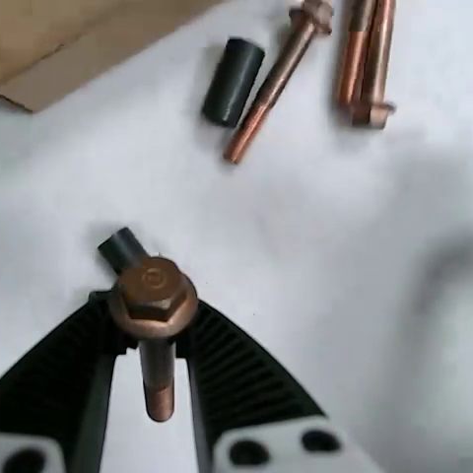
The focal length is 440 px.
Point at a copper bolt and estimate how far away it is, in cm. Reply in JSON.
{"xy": [370, 112], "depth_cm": 19.0}
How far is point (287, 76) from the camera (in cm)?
19.6
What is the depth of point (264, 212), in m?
0.213
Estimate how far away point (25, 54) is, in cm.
20.6
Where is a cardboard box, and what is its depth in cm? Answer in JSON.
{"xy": [52, 33], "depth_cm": 20.4}
